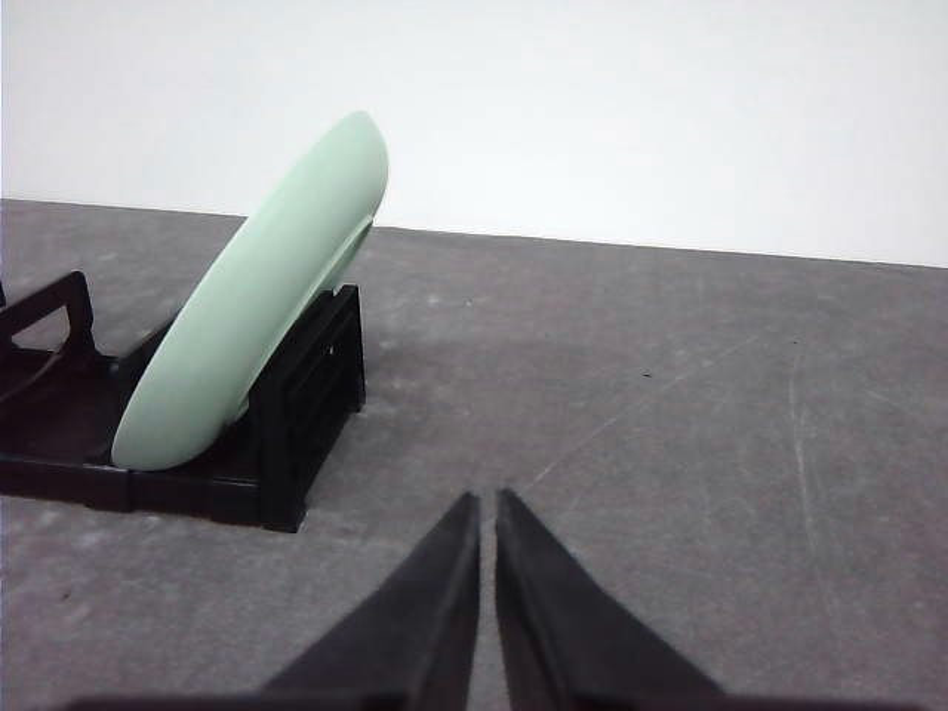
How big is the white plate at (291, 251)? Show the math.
Physical span ≈ 17.4 cm
Edges: (130, 467), (379, 134)
Apparent span = √((379 − 130)² + (467 − 134)²) = 416 px
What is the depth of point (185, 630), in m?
0.263
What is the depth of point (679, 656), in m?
0.073
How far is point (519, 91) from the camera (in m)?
0.662
